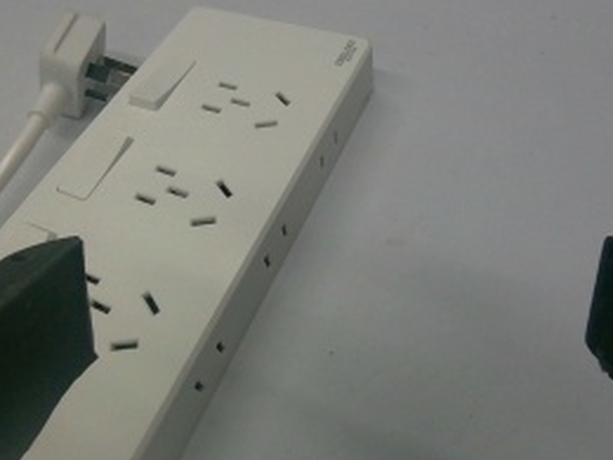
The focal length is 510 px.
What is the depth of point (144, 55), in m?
0.252
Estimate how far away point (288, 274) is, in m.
0.176
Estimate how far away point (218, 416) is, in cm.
15.2
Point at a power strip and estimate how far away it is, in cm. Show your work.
Pixel: (185, 185)
Opposite edges: (33, 192), (256, 311)
Size in the image = sqrt((256 - 33)^2 + (311 - 192)^2) = 253 px
Actual size: about 8.8 cm
Distance = focal length * actual size / size in the image = 510 * 8.8 / 253 = 17.7 cm
